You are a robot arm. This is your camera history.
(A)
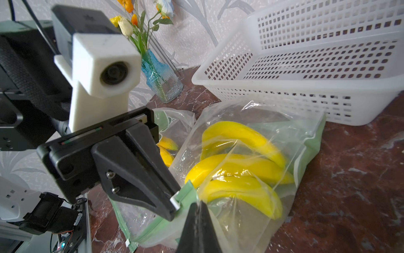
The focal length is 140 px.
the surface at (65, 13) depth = 8.0 cm.
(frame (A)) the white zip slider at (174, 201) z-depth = 11.0 cm.
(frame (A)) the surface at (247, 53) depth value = 43.2 cm.
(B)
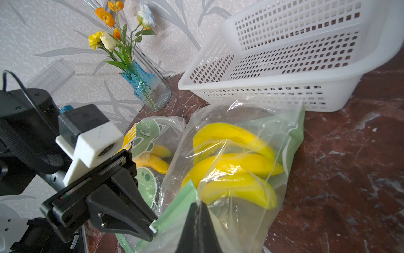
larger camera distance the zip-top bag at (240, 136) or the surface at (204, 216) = The zip-top bag at (240, 136).
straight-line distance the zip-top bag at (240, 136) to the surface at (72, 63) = 83.1 cm.
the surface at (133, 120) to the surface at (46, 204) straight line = 69.5 cm.
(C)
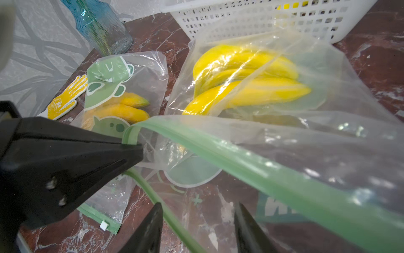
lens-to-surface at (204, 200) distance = 19.2 cm.
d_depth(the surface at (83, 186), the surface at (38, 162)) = 3.6 cm.
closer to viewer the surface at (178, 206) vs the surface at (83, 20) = The surface at (178, 206).
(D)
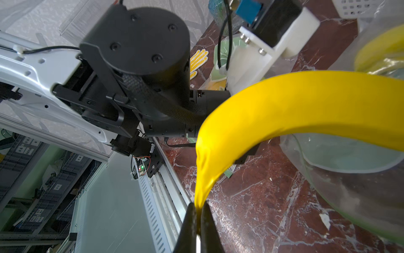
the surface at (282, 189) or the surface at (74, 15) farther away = The surface at (74, 15).
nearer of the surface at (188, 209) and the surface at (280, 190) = The surface at (188, 209).
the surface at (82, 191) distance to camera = 80.0 cm.
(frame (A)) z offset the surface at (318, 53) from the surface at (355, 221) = 15.5 cm.
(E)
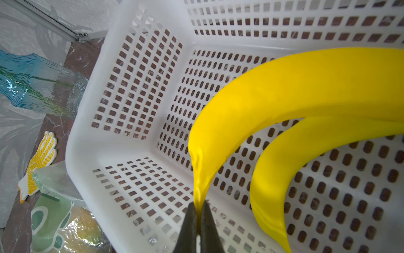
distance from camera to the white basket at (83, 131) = 17.7 cm.
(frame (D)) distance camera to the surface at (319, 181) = 20.7 cm.
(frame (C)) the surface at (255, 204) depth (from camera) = 17.0 cm.
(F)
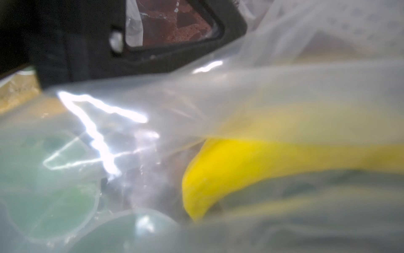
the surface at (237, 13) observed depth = 7.2 cm.
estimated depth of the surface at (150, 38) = 18.2 cm.
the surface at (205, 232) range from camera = 11.6 cm.
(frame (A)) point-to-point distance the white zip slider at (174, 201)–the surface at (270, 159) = 14.4 cm.
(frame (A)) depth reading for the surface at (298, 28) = 33.2 cm.
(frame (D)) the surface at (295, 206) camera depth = 21.1 cm.
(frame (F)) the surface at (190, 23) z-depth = 17.4 cm.
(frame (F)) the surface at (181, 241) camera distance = 6.4 cm.
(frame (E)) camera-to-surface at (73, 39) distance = 54.7 cm.
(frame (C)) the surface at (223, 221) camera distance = 17.3 cm.
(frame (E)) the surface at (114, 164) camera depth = 18.5 cm.
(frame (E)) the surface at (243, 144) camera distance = 17.5 cm.
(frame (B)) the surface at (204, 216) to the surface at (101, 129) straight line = 11.5 cm.
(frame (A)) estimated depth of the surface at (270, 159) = 19.3 cm.
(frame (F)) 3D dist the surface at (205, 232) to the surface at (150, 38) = 20.7 cm.
